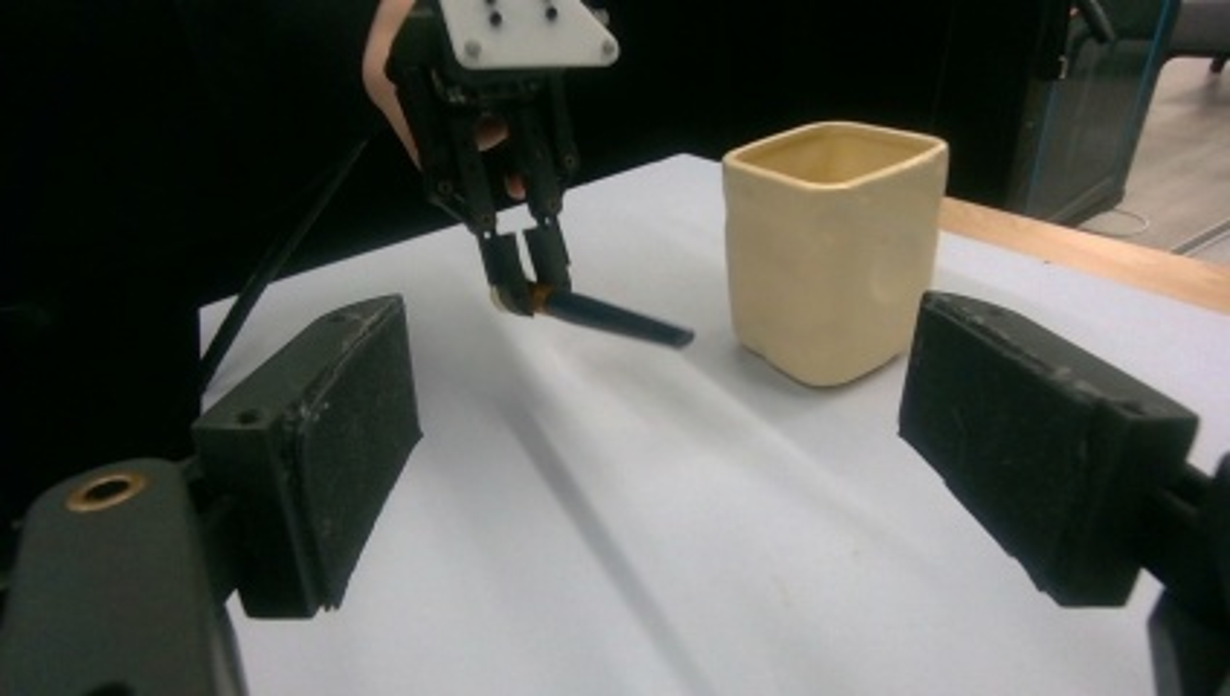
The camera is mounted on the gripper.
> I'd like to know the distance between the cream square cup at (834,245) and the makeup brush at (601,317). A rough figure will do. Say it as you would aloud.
eleven centimetres
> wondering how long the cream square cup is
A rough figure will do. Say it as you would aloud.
fourteen centimetres
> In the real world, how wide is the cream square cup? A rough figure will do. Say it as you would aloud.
ten centimetres
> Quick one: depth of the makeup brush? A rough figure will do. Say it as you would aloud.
twenty-six centimetres
